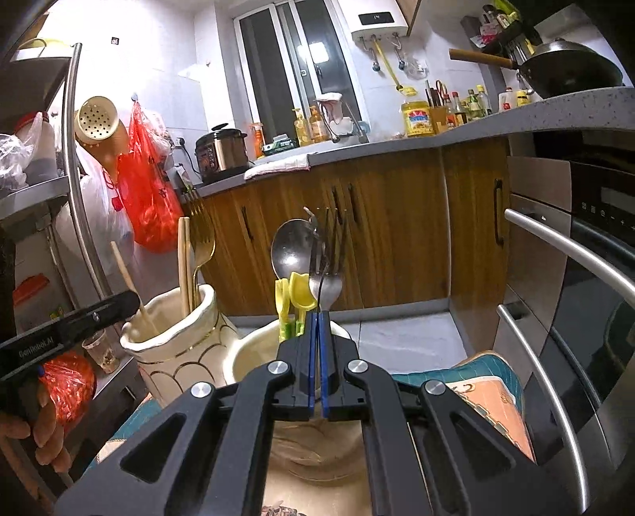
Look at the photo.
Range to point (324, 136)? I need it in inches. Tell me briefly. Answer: The range from the camera to point (324, 136) is 54.0 inches.
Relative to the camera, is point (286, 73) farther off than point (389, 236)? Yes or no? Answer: yes
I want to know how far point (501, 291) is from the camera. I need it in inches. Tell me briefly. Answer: Along the camera's viewing axis, point (501, 291) is 18.2 inches out.
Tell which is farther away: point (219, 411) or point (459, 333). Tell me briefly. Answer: Of point (219, 411) and point (459, 333), the one farther from the camera is point (459, 333).
